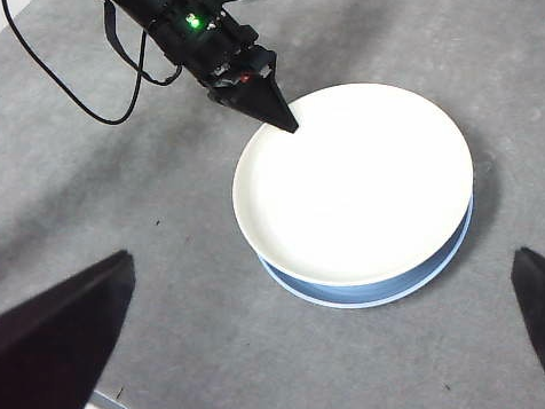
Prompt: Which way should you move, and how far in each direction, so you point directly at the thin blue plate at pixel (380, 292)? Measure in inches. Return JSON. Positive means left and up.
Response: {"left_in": -1.7, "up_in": -7.1}

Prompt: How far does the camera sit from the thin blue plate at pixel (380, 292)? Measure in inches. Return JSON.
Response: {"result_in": 15.7}

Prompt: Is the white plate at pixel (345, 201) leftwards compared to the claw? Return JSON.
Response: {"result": false}

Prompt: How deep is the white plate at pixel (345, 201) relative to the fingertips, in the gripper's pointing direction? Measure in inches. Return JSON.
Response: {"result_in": 11.5}

